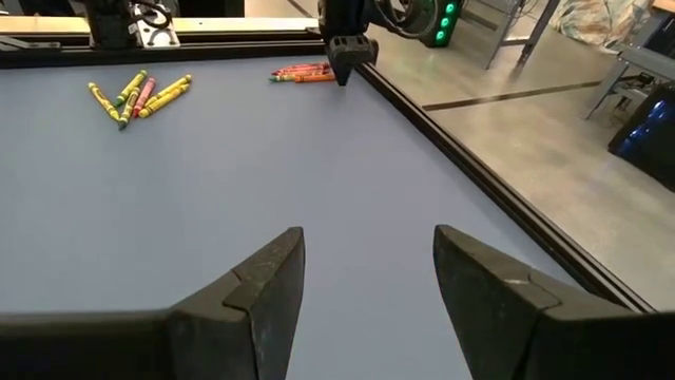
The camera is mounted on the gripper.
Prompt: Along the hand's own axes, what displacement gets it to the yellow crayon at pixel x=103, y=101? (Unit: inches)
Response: Left by 12 in, then up by 0 in, then forward by 13 in

